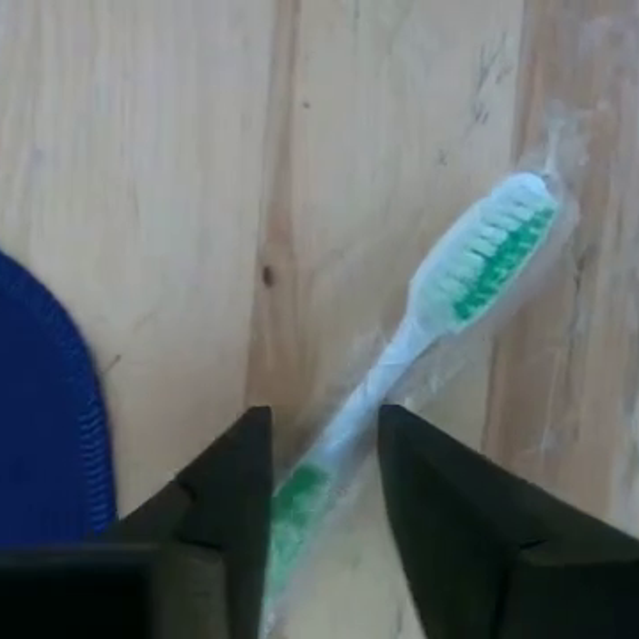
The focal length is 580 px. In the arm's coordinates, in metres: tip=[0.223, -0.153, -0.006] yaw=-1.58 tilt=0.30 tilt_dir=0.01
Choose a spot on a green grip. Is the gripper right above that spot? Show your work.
Green grip: at (297, 504)
Where the gripper would land: (322, 424)
Gap right in the image: about -0.005 m
Gap up in the image: about -0.016 m
Image right, in the arm's axes = (cos(yaw), sin(yaw)) = (cos(-1.58), sin(-1.58)) = (-0.009, -1.000)
Image up, in the arm's axes = (-sin(yaw), cos(yaw)) = (1.000, -0.009)
Move = gap right * image right + gap up * image up = -0.005 * (-0.009, -1.000) + (-0.016) * (1.000, -0.009) = (-0.016, 0.005) m
Target = tip + move = (0.223, -0.153) + (-0.016, 0.005) = (0.207, -0.148) m
Length of the move = sqrt((-0.016)^2 + 0.005^2) = 0.017 m
Lined up (within 0.02 m)? 0.017 < 0.02, so yes
